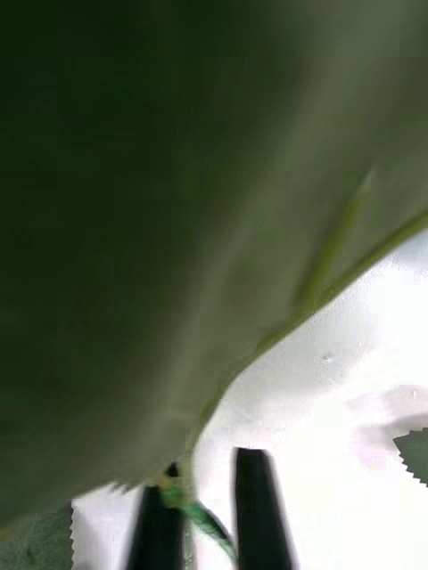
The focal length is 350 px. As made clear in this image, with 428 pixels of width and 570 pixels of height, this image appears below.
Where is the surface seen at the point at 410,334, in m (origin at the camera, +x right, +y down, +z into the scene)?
(0.066, 0.016, 0.116)

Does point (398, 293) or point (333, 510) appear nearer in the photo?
point (398, 293)

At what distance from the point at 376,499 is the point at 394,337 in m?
0.07

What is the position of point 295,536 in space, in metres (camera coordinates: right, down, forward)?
(0.034, 0.103, 0.141)

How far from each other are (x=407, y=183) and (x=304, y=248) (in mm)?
33

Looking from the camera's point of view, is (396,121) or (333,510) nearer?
(396,121)

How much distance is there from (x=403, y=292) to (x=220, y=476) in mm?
91

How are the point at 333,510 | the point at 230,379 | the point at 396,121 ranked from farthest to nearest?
1. the point at 333,510
2. the point at 230,379
3. the point at 396,121

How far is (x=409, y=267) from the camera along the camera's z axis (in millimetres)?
108

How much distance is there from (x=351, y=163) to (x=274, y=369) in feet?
0.22

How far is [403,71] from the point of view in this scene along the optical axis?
87mm

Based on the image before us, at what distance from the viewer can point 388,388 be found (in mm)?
122

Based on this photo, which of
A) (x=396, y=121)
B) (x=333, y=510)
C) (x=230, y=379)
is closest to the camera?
(x=396, y=121)

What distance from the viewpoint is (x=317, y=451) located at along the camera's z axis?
0.13 m

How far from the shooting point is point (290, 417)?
12.2 centimetres

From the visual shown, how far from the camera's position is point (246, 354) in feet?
0.37

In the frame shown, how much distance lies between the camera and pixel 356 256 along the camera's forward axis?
0.341 feet

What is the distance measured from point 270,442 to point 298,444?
0.01 metres

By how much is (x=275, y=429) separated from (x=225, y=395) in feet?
0.08

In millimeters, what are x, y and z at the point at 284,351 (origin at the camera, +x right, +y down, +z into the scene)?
(23, 21, 113)

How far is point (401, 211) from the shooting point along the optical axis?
10.1cm

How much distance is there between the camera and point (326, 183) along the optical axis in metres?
0.09

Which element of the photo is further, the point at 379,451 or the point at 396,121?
the point at 379,451
